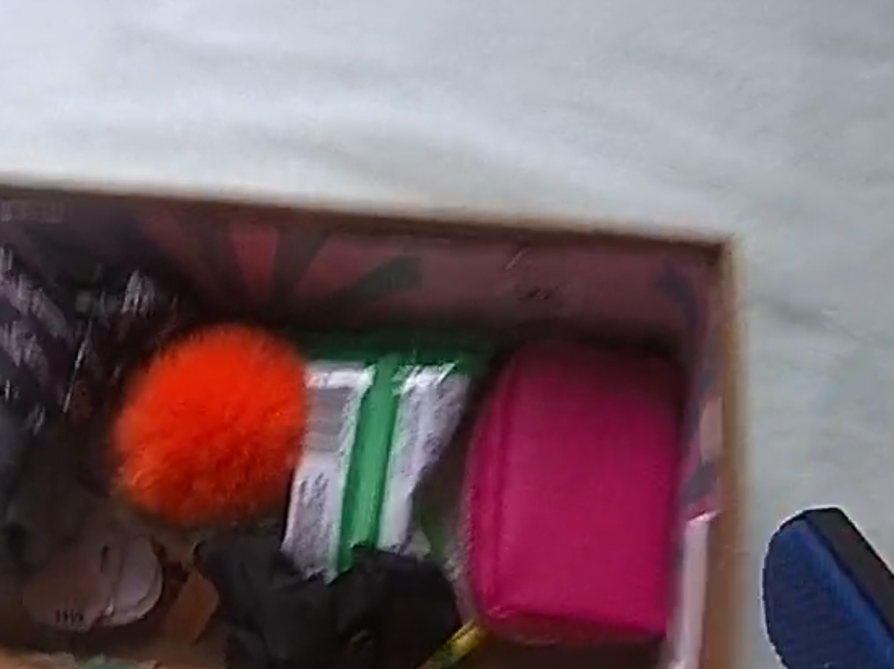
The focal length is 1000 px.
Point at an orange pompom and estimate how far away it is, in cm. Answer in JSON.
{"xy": [207, 421], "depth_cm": 31.4}
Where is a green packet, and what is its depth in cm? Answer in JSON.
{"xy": [374, 452], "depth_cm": 32.0}
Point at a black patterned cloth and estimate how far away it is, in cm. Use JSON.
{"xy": [44, 338], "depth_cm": 31.1}
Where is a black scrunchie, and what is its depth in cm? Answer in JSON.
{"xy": [325, 619], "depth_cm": 28.6}
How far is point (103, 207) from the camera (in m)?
0.337
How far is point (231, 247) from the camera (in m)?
0.343
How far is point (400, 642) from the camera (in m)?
0.289
